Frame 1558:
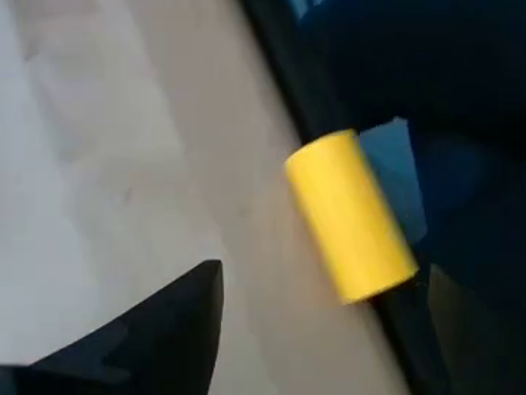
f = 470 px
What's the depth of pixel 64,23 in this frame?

197 millimeters.

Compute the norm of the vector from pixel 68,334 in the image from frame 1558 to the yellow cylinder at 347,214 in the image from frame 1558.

108 millimeters.

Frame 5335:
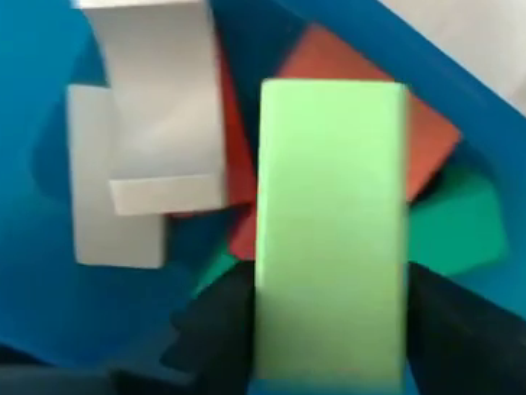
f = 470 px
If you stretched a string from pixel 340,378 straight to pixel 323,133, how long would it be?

46 millimeters.

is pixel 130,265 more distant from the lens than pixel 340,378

Yes.

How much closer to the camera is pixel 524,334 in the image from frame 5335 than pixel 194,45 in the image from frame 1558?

143 millimeters.

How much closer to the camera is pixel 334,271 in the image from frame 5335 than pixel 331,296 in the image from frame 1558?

103 millimeters.

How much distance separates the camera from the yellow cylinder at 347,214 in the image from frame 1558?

176 millimeters.

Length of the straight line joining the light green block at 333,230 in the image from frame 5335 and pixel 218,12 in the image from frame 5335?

103 millimeters.

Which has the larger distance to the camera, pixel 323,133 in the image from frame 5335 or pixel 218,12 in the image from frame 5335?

Pixel 218,12 in the image from frame 5335.

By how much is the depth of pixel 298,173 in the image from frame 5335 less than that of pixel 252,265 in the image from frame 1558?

97 millimeters.

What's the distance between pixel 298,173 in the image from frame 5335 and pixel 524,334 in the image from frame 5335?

46 millimeters.

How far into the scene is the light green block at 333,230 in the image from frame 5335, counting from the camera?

89 millimeters.

